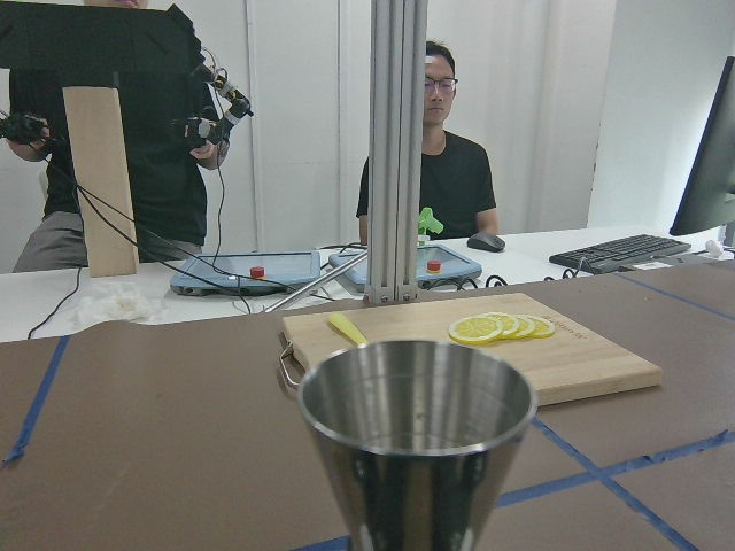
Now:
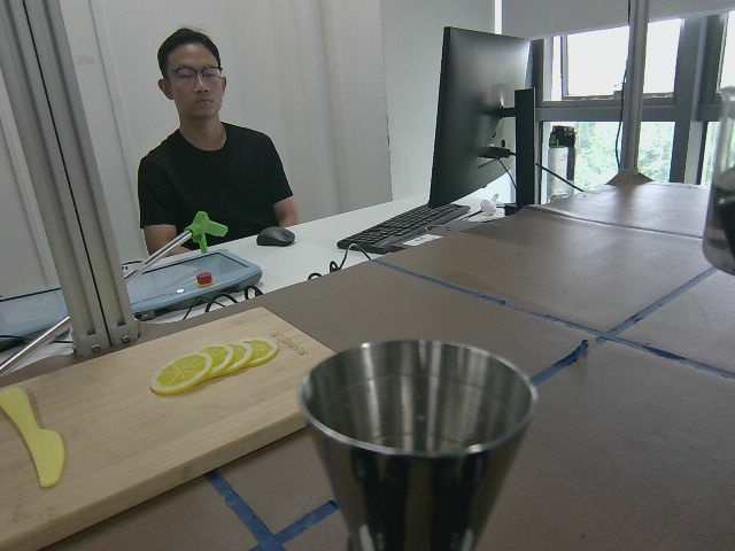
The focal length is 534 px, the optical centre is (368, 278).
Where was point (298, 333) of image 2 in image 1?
[567, 320]
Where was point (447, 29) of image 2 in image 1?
[730, 59]
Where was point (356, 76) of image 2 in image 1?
[571, 100]
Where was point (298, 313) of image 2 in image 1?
[552, 306]
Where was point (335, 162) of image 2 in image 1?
[531, 183]
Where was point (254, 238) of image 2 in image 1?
[464, 240]
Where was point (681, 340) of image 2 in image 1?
out of view
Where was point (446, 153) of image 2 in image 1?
[700, 182]
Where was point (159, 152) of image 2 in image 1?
hidden
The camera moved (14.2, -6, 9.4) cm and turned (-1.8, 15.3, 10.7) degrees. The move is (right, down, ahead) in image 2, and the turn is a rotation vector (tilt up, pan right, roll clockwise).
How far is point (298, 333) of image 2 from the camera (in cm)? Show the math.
Match in image 1: (567, 320)
Lens distortion: small
Without the rotation = (567, 320) rotated by (1.8, -15.3, -10.7) degrees = (419, 279)
Disparity in x = 419 - 298 = 121 px
Pixels from centre = 419 - 368 = 51 px
Depth = (focal length * move right - pixels from centre * move ahead) / disparity = (534 * 14.2 - 51 * 9.4) / 121 = (7582.8 - 479.4) / 121 = 7103.4 / 121 = 58.7 cm
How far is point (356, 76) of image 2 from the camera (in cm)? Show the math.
Match in image 1: (571, 100)
Lens distortion: small
Without the rotation = (571, 100) rotated by (1.8, -15.3, -10.7) degrees = (386, 71)
Disparity in x = 386 - 356 = 30 px
Pixels from centre = 386 - 368 = 18 px
Depth = (focal length * move right - pixels from centre * move ahead) / disparity = (534 * 14.2 - 18 * 9.4) / 30 = (7582.8 - 169.2) / 30 = 7413.6 / 30 = 247.1 cm
